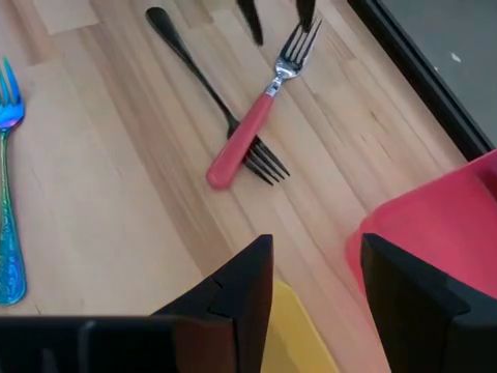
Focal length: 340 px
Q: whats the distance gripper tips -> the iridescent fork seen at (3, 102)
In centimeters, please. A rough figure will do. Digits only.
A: 28
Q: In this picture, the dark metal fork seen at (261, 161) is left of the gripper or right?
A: left
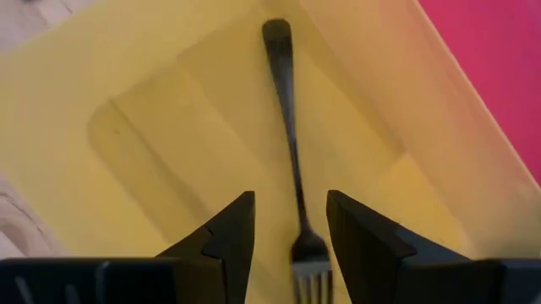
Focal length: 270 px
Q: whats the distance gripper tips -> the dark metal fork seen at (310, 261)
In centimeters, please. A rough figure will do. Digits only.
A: 9
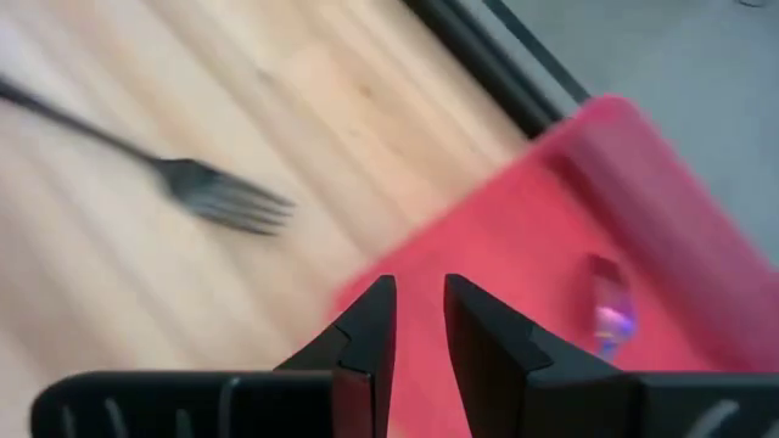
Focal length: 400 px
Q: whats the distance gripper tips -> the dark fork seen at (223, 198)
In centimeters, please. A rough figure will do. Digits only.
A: 14
